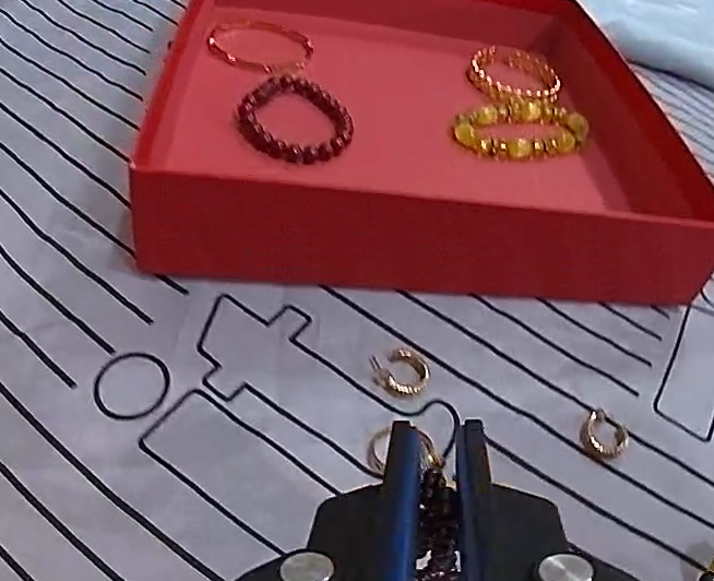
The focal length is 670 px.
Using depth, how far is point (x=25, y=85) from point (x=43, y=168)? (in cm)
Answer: roughly 7.2 centimeters
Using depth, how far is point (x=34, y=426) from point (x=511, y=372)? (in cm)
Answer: roughly 16.7 centimeters
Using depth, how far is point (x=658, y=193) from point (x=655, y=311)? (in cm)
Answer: roughly 6.5 centimeters
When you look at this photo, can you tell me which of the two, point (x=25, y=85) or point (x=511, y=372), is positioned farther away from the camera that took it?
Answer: point (x=25, y=85)
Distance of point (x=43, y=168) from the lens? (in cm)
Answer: roughly 26.8 centimeters
